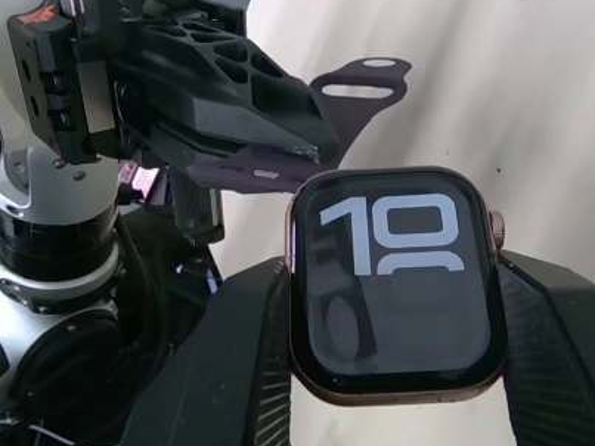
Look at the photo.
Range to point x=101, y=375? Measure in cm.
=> Approximately 33.0 cm.
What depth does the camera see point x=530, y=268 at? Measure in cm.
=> Approximately 8.7 cm.
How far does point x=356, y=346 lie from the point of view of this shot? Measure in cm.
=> Approximately 9.0 cm.
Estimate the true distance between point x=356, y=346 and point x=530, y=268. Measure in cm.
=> Approximately 3.0 cm.
